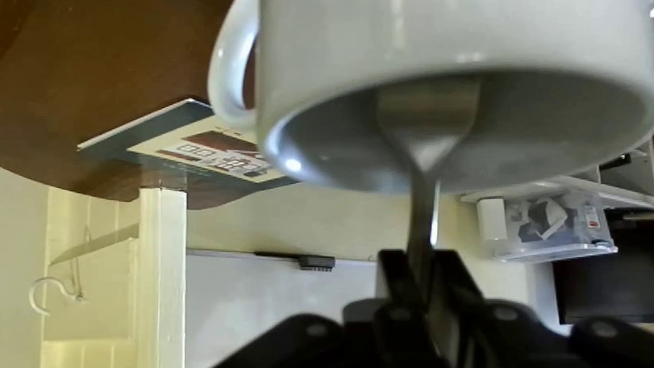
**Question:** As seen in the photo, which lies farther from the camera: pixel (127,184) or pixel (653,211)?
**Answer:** pixel (653,211)

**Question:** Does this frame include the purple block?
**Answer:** no

